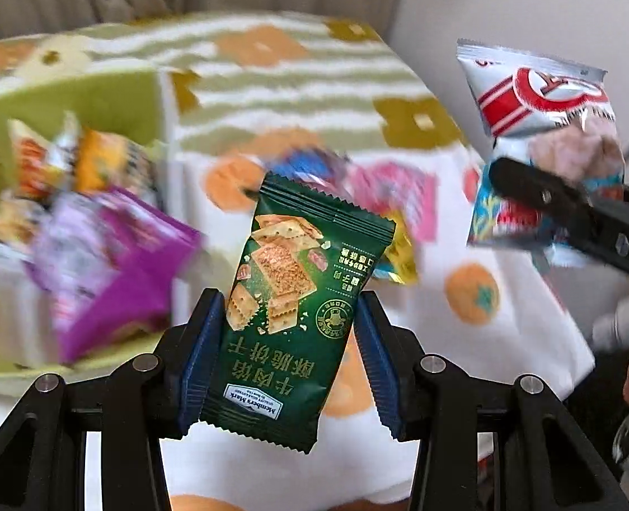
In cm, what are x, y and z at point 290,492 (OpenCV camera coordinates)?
(-1.5, 19.9, 23.7)

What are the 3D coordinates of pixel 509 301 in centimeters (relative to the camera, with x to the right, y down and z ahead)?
(24.7, 6.3, 38.5)

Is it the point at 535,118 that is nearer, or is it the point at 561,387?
the point at 535,118

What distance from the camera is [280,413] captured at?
10.5cm

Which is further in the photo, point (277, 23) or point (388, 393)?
point (277, 23)

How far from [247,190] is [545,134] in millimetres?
335

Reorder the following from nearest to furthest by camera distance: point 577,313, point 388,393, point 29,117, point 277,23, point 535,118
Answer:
point 388,393 → point 535,118 → point 29,117 → point 577,313 → point 277,23

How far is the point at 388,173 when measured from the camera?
14.67 inches

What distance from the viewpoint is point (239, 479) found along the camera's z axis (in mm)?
236

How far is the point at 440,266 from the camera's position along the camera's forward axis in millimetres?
397

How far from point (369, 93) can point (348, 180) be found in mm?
700

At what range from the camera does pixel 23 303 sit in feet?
0.683

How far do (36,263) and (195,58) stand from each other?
2.881ft

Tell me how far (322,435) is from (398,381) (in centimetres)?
23.3

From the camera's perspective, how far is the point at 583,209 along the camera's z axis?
0.130 m

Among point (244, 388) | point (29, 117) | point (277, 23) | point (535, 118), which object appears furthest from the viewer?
point (277, 23)

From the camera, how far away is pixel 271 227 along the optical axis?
11.2 centimetres

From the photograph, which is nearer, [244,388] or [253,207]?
[244,388]

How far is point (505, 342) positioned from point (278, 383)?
345 millimetres

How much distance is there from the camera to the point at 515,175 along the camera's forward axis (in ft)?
0.474

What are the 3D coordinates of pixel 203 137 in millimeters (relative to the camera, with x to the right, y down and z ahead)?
(-245, -260, 708)

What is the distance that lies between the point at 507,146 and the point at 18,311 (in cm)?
36.8

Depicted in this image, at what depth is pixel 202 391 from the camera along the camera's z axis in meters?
0.084
